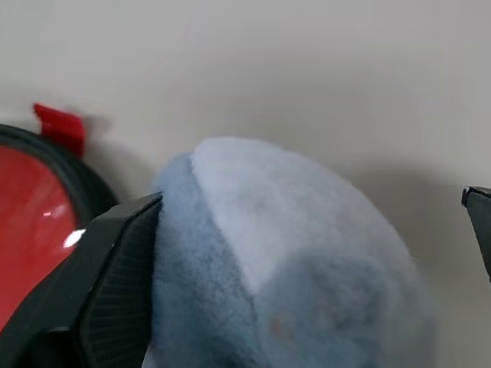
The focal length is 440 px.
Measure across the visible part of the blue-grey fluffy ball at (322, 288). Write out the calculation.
Physical size ≈ 5.7 cm
Endpoints: (154, 279), (427, 294)
Apparent size = √((427 - 154)² + (294 - 279)²) = 273 px
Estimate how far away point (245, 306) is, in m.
0.073
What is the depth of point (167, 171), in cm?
9.9
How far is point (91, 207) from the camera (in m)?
0.135
